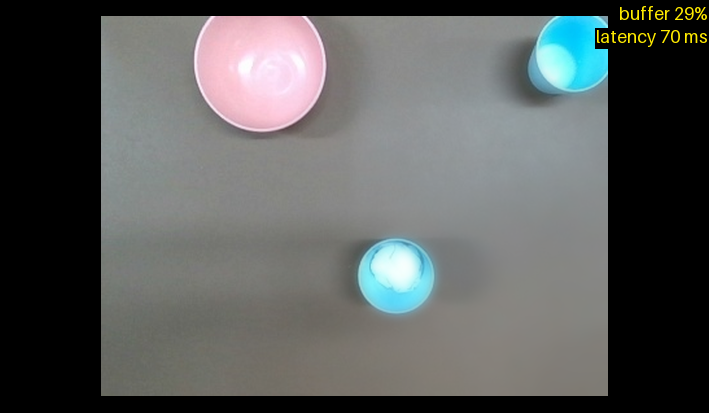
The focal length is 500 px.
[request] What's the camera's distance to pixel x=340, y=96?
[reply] From the lens, pixel x=340, y=96 is about 23 inches away.
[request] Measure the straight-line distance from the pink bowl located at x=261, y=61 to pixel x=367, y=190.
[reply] The vector from the pink bowl located at x=261, y=61 to pixel x=367, y=190 has a length of 7 inches.
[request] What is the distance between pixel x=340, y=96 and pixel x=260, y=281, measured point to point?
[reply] The estimated distance from pixel x=260, y=281 to pixel x=340, y=96 is 9 inches.
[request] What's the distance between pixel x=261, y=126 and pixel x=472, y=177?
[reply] Taking depth into account, pixel x=261, y=126 and pixel x=472, y=177 are 9 inches apart.
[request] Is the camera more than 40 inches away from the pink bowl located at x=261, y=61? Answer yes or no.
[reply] No.
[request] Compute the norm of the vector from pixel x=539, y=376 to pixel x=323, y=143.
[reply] A string stretched from pixel x=539, y=376 to pixel x=323, y=143 would measure 15 inches.
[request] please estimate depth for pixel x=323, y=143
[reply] From where the picture was taken, pixel x=323, y=143 is about 23 inches away.
